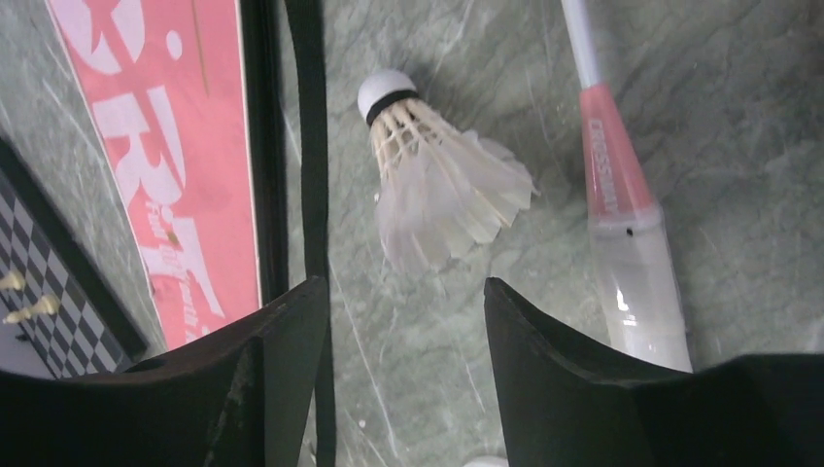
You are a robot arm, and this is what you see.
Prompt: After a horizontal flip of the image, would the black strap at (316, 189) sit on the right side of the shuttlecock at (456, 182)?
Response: yes

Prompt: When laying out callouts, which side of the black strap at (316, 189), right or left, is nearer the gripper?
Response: right

